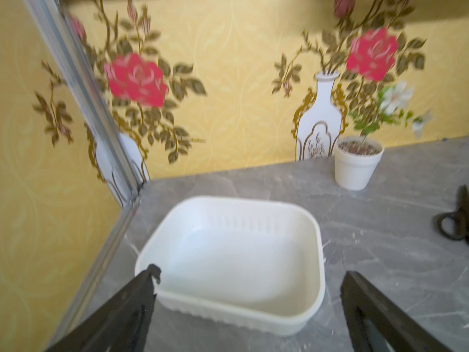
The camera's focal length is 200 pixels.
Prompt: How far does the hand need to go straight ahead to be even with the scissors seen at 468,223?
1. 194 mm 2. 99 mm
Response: 1

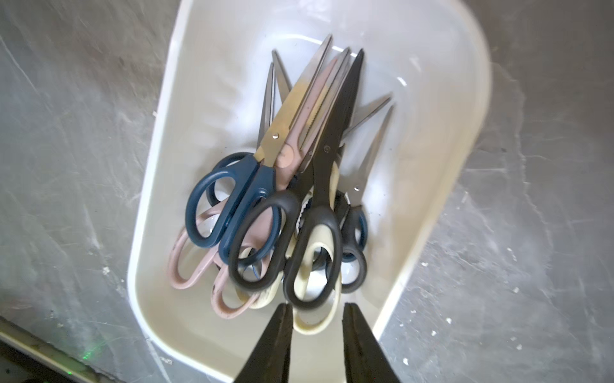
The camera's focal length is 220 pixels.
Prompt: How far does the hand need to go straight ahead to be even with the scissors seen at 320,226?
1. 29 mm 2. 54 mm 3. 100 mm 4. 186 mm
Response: 2

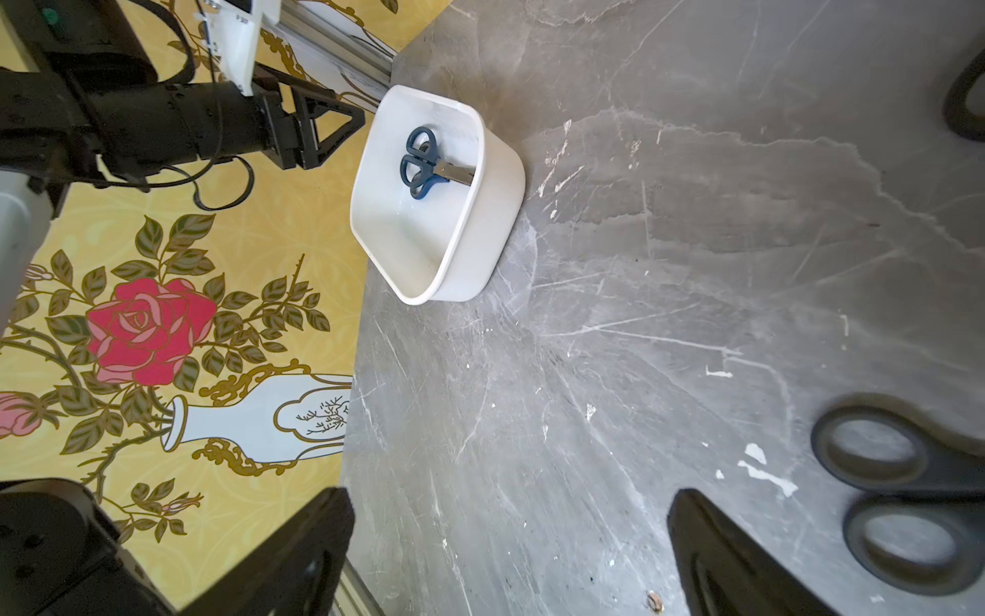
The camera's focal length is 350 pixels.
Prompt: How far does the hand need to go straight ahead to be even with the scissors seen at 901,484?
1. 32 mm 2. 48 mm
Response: 1

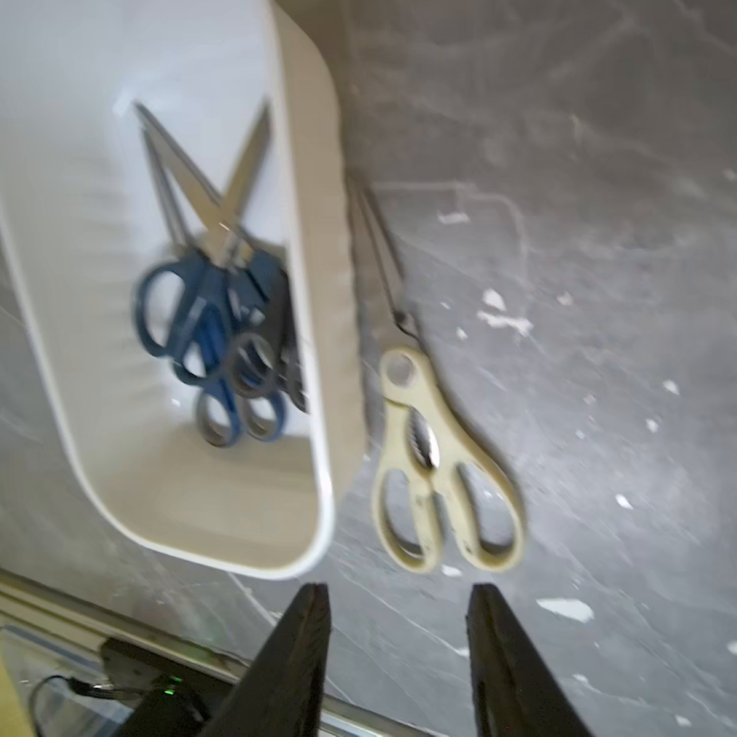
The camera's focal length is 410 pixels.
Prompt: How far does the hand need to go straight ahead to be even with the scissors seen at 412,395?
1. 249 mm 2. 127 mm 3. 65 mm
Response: 2

